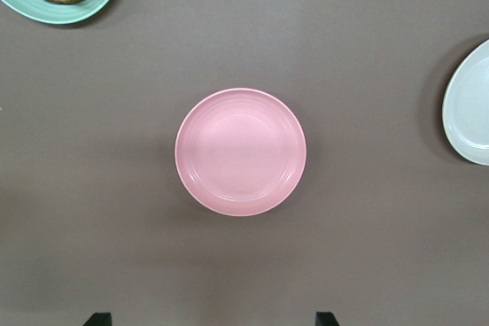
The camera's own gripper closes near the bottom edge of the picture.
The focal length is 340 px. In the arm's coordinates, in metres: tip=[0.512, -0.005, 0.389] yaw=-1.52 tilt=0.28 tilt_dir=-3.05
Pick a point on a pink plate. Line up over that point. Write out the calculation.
Pink plate: at (240, 148)
Spot straight below the gripper: (226, 139)
Gap right in the picture ≈ 0.021 m
Gap up in the picture ≈ -0.015 m
Picture right, in the arm's axes = (cos(yaw), sin(yaw)) = (cos(-1.52), sin(-1.52)) = (0.051, -0.999)
Picture up, in the arm's axes = (-sin(yaw), cos(yaw)) = (0.999, 0.051)
Move = gap right × picture right + gap up × picture up = 0.021 × (0.051, -0.999) + (-0.015) × (0.999, 0.051) = (-0.014, -0.022) m
New position = tip + move = (0.512, -0.005) + (-0.014, -0.022) = (0.498, -0.027) m
Distance to move = √((-0.014)² + (-0.022)²) = 0.026 m
Lined up to begin with (within 0.02 m)? 0.026 ≥ 0.02, so no
